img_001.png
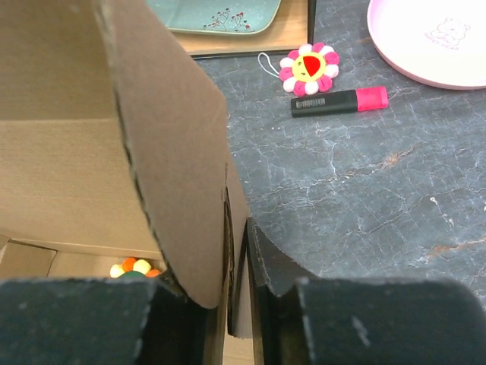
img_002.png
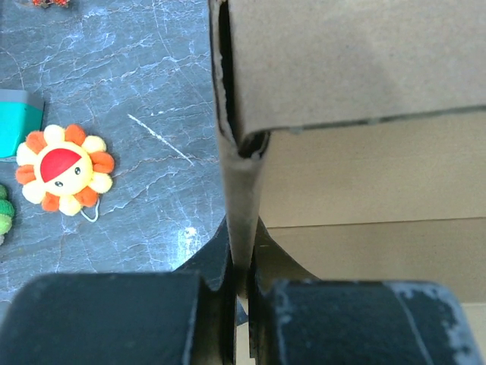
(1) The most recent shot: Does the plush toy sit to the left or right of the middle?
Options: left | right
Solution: left
